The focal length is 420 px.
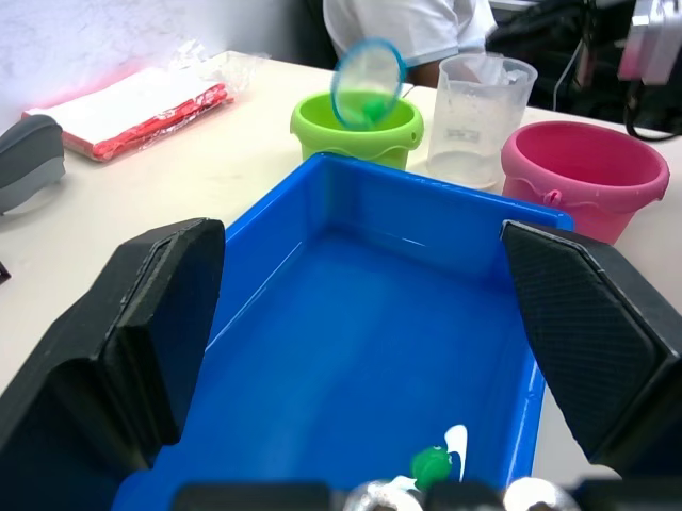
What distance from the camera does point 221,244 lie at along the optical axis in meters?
0.095

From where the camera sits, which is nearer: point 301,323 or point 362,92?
point 301,323

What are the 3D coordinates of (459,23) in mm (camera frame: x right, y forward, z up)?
(247, 858, 472)

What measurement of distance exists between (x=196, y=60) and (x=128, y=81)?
14.7 cm

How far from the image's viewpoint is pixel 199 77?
65.9cm

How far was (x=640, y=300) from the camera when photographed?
62 millimetres

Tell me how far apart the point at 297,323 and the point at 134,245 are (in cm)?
22.2

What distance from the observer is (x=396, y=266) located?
0.334 meters

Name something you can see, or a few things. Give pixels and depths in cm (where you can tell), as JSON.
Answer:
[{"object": "clear cup", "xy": [478, 118]}, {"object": "green toy fish", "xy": [432, 464], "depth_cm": 20.0}]

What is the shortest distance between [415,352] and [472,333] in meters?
0.043

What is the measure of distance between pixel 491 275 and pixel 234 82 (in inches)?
20.85

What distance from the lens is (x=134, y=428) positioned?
6.4 centimetres

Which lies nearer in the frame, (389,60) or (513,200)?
(513,200)

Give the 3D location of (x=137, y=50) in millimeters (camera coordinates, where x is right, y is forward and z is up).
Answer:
(-320, 662, 322)

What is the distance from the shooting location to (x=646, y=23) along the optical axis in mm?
257

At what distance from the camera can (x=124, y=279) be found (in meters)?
0.064

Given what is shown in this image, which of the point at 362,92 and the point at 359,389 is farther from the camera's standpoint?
the point at 362,92

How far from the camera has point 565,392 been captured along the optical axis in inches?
2.95
